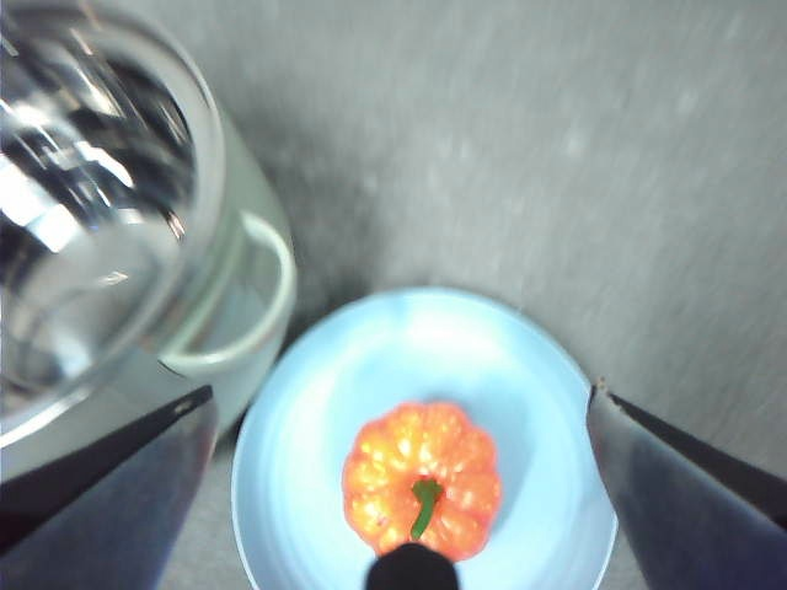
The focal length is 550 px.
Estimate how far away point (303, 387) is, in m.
0.327
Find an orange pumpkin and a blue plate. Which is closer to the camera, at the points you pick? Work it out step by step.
Orange pumpkin: pixel (419, 478), depth ≈ 25.7 cm
Blue plate: pixel (424, 344), depth ≈ 33.8 cm
Compare the depths: 25.7 < 33.8
Closer to the camera: orange pumpkin
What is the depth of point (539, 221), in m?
0.371
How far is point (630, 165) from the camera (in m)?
0.382
